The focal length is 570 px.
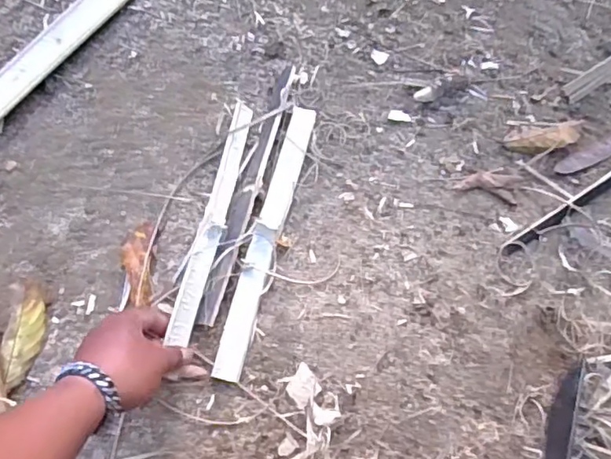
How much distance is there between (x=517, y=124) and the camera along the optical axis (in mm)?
687

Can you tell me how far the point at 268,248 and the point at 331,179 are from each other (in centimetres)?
11.4

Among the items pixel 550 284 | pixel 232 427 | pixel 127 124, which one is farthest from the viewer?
pixel 127 124

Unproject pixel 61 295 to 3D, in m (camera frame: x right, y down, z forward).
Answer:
(-0.258, 0.069, 0.603)

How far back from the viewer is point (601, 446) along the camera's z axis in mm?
551

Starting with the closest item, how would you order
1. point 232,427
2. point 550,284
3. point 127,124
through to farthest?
point 232,427 → point 550,284 → point 127,124

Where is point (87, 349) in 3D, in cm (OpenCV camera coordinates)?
(-18.2, 10.0, 47.7)

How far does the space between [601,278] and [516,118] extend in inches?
8.37

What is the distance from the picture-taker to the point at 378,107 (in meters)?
0.690

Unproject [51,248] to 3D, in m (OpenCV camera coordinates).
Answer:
(-0.279, 0.021, 0.626)

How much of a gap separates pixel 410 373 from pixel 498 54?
42.1 centimetres

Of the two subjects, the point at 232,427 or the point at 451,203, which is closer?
the point at 232,427

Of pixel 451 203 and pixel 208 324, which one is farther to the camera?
pixel 451 203

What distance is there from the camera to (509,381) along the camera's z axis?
1.900 ft

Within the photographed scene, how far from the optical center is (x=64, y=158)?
662 millimetres

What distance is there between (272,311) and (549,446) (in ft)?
0.969

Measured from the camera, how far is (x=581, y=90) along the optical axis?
70.2cm

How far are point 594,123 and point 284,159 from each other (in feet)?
1.239

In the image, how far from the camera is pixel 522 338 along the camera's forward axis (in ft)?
1.948

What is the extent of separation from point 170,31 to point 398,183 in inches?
13.88

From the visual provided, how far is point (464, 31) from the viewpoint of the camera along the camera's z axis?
2.408 ft

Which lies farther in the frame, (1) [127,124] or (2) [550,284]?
(1) [127,124]

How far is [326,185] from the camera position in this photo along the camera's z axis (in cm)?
65.4
